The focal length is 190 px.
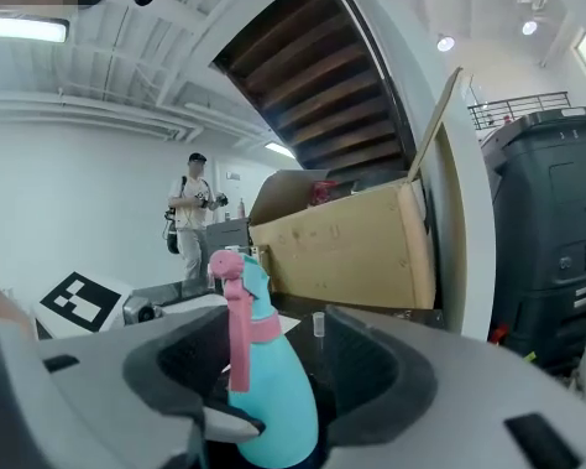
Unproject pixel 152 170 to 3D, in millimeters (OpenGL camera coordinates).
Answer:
(-1795, 804, -1925)

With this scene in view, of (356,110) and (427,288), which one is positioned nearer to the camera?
(427,288)

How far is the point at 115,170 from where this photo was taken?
1.568 meters

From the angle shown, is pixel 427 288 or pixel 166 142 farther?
pixel 166 142

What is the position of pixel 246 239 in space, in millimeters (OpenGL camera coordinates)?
(-261, -30, -1031)

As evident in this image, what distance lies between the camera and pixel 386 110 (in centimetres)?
147.9

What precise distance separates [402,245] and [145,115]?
2.543 m

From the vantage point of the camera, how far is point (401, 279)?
38.6cm

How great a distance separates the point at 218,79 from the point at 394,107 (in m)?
1.765

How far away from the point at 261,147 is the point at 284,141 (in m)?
1.638

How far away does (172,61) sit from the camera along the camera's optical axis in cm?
117.7

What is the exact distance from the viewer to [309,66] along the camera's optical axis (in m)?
1.326

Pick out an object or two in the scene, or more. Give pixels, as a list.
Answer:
- person (191, 213)
- bottle (277, 399)

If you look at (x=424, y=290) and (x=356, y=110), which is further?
(x=356, y=110)

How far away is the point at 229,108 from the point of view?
2115 millimetres

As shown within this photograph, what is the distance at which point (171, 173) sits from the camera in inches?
83.51

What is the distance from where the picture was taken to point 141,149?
1.791m

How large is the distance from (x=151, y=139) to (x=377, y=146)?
9.432 feet
